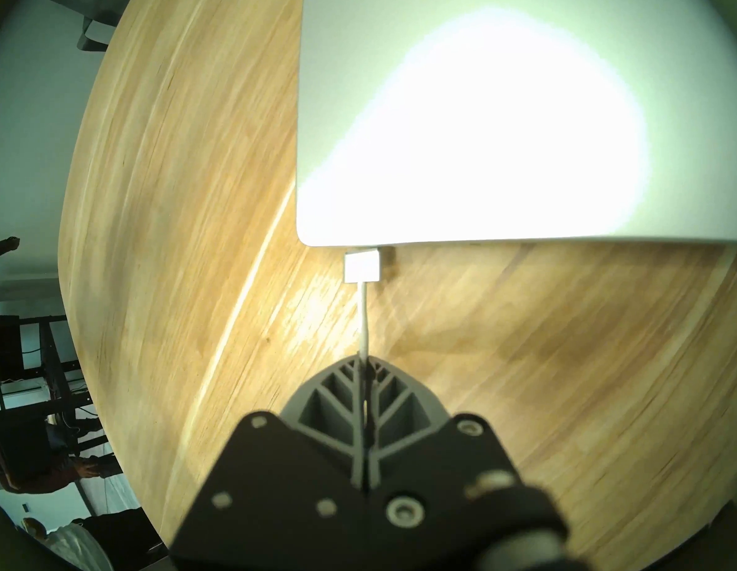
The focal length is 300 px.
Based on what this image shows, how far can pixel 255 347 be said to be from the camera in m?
0.17

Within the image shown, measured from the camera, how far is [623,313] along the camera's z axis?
8.9 cm

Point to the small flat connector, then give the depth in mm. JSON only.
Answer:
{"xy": [360, 266], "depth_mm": 122}

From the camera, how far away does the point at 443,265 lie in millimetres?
118

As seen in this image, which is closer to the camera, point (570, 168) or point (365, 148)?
point (570, 168)

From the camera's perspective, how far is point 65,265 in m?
0.41

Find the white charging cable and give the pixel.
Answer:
[363, 319]

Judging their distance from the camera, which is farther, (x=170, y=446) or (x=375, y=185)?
(x=170, y=446)

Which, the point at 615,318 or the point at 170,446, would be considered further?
the point at 170,446

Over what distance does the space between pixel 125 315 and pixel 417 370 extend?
297 millimetres

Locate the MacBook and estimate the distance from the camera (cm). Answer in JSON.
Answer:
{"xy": [507, 106], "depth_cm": 8.8}

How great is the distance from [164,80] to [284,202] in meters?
0.20

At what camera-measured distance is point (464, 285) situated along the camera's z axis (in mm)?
114

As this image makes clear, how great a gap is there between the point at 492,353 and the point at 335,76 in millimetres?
127

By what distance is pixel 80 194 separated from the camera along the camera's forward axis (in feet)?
1.16

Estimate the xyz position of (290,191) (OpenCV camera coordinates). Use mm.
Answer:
(-41, -49, 153)

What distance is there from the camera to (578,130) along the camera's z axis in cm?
7.9

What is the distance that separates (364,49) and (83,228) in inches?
17.66

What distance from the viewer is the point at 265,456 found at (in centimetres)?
6.3

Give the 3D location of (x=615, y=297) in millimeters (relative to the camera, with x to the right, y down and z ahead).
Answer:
(81, 4, 90)
